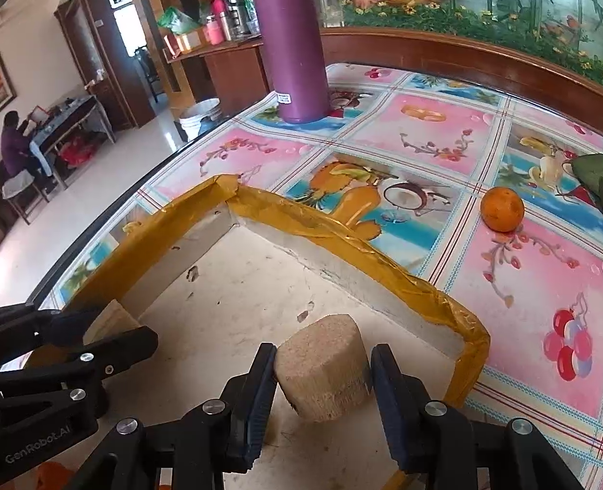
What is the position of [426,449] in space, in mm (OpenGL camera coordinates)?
(31, -50, -56)

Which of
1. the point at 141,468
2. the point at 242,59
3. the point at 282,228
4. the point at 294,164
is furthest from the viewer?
the point at 242,59

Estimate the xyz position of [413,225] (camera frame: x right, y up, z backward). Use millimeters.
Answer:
(77, 15, -193)

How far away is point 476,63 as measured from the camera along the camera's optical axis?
75.4 cm

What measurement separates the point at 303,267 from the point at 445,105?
10.74 inches

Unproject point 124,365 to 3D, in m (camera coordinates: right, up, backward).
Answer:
(-0.091, -0.058, -0.122)

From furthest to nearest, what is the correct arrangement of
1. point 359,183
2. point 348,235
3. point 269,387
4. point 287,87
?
point 287,87
point 359,183
point 348,235
point 269,387

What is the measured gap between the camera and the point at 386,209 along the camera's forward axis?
20.8cm

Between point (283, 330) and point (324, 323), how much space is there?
0.051m

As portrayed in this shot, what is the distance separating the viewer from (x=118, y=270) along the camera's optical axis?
0.163m

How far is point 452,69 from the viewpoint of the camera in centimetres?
83.5

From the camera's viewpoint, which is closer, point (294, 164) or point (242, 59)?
point (294, 164)

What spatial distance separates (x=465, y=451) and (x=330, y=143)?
0.908ft

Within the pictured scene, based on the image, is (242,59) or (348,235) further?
(242,59)

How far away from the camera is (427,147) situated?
0.255 m

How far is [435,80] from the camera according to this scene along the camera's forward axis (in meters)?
0.328

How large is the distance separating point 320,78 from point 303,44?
4.7 cm

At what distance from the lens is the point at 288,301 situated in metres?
0.167

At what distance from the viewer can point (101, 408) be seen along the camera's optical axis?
0.443ft

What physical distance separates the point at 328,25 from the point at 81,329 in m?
1.375

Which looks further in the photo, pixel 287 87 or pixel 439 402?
pixel 287 87

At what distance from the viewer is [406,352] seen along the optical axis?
13.3 centimetres

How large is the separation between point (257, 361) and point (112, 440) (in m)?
0.059
